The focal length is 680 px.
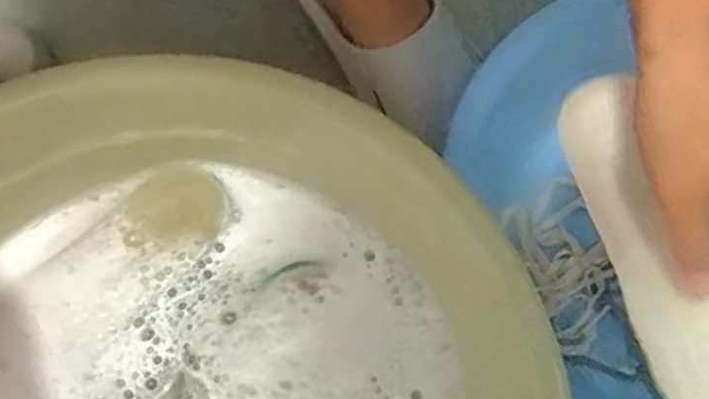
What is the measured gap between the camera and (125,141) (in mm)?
413

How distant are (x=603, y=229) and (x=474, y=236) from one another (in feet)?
0.245

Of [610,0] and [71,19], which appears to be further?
[71,19]

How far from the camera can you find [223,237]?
433 millimetres

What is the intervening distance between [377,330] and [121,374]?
0.498 feet

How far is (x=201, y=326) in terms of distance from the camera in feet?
1.366

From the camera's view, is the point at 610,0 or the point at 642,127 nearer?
the point at 642,127

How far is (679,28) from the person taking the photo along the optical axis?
271 mm

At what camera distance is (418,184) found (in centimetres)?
36.7

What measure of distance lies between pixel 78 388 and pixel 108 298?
5.3 centimetres

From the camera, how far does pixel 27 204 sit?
420 millimetres

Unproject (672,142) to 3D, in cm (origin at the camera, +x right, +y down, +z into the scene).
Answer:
(14.0, -2.5, 28.9)

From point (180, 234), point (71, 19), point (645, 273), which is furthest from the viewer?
point (71, 19)

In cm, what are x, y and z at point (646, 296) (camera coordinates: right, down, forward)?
(15.3, 5.1, 34.5)

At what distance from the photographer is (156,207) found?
0.439 metres

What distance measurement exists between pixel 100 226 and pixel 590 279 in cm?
33.4

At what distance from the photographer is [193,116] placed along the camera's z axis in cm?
40.1

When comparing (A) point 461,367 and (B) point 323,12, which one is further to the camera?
(B) point 323,12

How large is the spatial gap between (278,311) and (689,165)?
242 millimetres

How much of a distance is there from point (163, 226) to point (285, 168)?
0.087m

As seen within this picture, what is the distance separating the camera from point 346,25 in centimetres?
49.9

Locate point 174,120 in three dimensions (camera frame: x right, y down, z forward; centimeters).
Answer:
(-10.4, -4.6, 40.4)

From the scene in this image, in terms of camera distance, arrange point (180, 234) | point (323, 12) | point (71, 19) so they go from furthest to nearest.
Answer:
point (71, 19)
point (323, 12)
point (180, 234)
